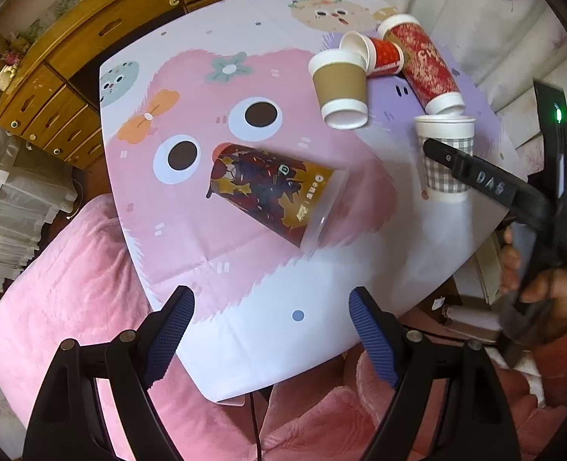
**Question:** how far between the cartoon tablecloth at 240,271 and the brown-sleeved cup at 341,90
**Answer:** ~0.232 m

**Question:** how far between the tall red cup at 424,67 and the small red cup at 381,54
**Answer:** ~0.068 m

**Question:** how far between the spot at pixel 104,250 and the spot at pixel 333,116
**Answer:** ~0.491 m

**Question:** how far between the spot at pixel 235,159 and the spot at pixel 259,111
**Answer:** ~0.116 m

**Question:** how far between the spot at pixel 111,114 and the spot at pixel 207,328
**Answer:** ~0.377 m

